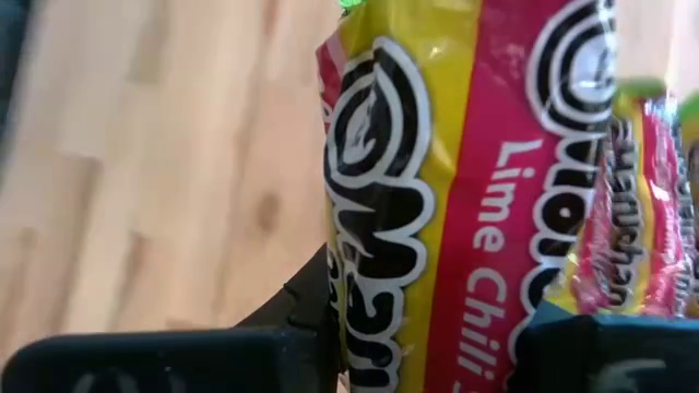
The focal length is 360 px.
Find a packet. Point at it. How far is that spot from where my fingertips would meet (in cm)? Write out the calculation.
Where the fingertips would meet: at (391, 257), depth ≈ 10.9 cm
Packet: at (470, 86), depth ≈ 5.4 cm
Ahead = object depth − fingertip depth = 5.4 − 10.9 = -5.5 cm
Right of the fingertips ≈ 0.7 cm
Down from the fingertips ≈ -3.5 cm
Distance = √(ahead² + right² + down²) = √((-5.5)² + 0.7² + (-3.5)²) = 6.6 cm
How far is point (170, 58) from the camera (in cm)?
31.4
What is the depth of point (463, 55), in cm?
5.4
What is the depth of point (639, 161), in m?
0.162
